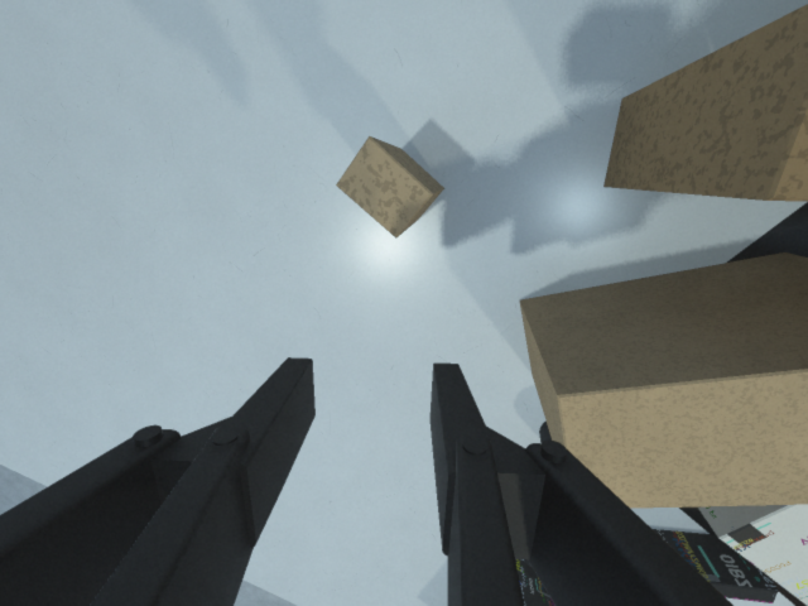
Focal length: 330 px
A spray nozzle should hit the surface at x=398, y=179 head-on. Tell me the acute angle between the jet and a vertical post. 0°
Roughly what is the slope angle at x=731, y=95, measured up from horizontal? 90°
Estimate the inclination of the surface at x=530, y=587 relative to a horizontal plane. 90°
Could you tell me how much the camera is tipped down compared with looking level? 67°
